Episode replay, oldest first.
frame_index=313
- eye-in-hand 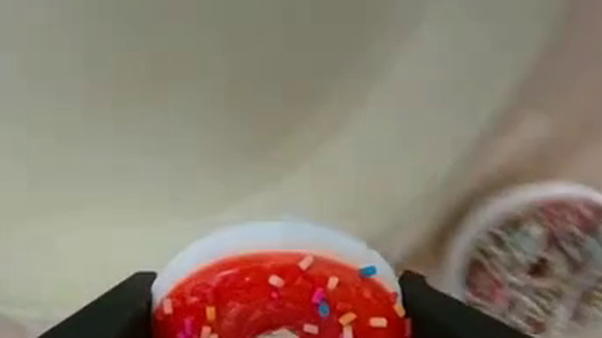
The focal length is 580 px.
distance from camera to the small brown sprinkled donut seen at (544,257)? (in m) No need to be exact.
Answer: about 0.16 m
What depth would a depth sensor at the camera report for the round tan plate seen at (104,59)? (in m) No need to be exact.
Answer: about 0.14 m
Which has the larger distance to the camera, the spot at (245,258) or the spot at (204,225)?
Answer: the spot at (204,225)
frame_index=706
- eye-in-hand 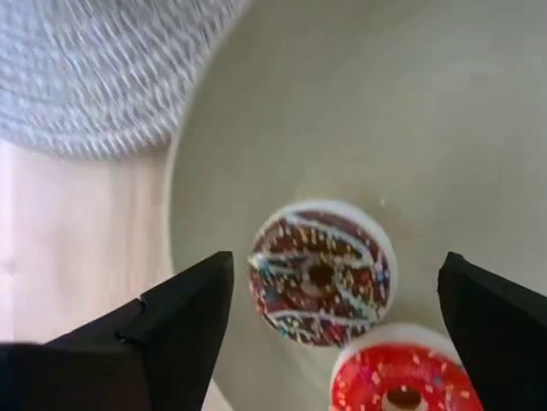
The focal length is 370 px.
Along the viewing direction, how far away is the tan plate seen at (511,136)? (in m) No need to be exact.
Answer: about 0.11 m
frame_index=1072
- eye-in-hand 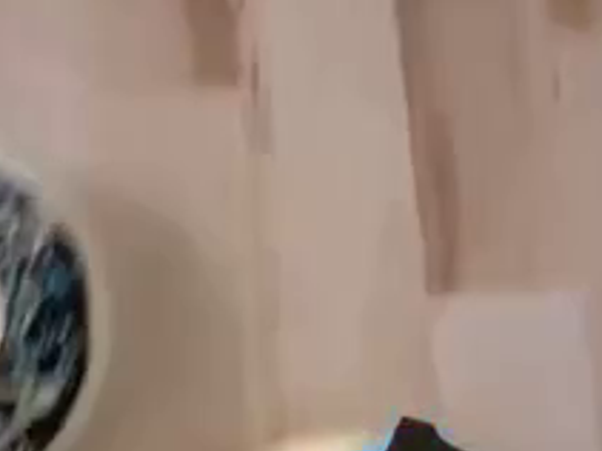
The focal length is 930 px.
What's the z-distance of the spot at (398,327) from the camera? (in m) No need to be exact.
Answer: about 0.25 m
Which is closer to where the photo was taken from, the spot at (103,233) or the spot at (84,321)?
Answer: the spot at (84,321)
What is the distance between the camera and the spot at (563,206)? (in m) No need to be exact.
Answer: about 0.27 m
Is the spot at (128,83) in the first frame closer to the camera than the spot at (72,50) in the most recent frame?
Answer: yes
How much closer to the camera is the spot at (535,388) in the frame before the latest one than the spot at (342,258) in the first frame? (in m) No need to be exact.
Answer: 0.03 m
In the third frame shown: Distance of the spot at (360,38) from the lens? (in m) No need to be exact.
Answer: about 0.26 m
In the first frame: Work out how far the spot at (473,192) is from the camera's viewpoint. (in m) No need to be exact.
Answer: about 0.18 m
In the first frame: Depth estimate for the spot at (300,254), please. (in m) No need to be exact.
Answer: about 0.09 m
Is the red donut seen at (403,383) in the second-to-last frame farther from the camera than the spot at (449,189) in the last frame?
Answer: no
